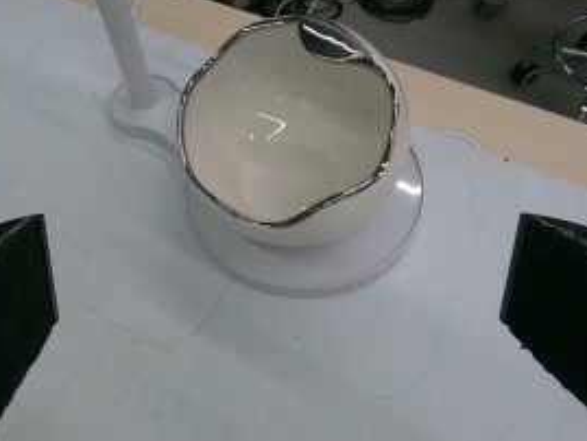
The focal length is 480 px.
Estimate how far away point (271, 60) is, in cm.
29.8
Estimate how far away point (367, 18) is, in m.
1.408
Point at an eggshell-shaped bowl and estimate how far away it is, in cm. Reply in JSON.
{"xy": [295, 127], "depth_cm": 33.2}
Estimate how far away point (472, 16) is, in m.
1.378
